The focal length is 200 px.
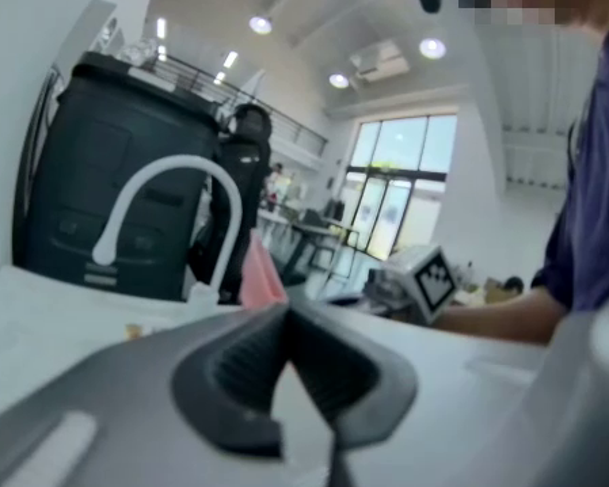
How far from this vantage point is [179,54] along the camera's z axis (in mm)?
3173

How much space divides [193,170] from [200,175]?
0.037m

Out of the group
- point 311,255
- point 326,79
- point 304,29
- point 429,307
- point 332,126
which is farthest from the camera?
point 332,126

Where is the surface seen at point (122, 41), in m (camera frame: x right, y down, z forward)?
(-1.854, -1.973, 0.941)

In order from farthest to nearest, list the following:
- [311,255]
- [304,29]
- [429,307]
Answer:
[304,29] → [311,255] → [429,307]

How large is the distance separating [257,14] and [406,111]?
467.1 cm

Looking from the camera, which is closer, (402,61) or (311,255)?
(311,255)

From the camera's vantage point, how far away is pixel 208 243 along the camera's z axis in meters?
0.839

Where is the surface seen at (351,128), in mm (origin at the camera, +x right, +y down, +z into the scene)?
(1604, -3650, 5814)

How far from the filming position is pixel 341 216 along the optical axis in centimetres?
581.1

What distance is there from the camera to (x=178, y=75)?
3551mm

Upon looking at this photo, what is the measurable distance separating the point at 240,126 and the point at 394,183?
5067 mm

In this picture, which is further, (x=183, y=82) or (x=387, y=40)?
(x=183, y=82)

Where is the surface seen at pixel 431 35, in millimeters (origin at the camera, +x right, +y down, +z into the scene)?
(2787, -4028, 2480)

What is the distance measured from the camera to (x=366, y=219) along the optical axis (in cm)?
546.8

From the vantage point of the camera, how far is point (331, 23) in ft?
9.851

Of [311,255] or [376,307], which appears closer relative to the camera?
[376,307]

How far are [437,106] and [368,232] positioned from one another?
12.041 feet

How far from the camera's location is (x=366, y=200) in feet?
18.138

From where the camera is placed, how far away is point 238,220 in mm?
357

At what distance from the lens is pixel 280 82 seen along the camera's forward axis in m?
4.662

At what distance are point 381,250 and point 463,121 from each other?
3627 mm

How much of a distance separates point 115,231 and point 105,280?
0.463 meters
